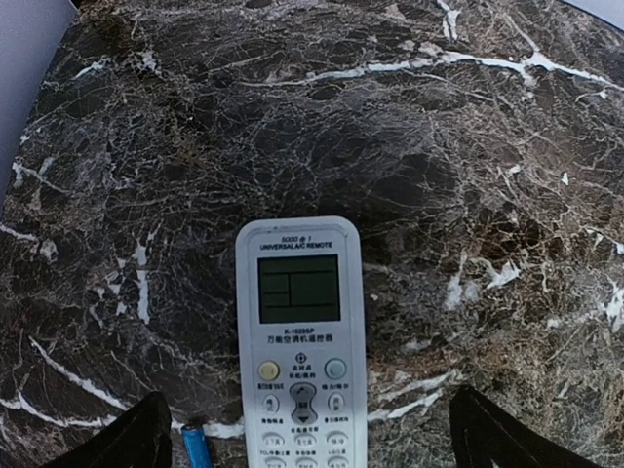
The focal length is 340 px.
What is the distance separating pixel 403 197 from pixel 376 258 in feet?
0.104

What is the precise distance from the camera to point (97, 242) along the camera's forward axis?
0.154 meters

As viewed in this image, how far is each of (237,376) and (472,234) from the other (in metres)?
0.128

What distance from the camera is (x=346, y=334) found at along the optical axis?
0.121 m

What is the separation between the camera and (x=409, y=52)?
0.165m

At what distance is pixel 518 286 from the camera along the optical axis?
0.141m

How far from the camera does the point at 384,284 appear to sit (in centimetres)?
14.4

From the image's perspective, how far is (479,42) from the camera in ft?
0.543

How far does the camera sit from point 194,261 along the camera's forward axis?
150mm

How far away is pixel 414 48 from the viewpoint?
16.6cm

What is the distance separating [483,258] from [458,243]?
0.049ft

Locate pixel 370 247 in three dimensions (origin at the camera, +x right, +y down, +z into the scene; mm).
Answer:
(29, 5, 148)

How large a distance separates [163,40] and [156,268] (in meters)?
0.144

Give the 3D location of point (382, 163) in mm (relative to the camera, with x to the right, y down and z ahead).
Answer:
(37, -34, 154)

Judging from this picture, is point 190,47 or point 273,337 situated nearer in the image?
point 273,337

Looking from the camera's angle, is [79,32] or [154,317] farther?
[79,32]

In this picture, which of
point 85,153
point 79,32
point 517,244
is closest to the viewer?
point 517,244

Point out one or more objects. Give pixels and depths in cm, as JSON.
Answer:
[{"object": "blue battery", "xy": [196, 447], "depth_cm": 12.9}]
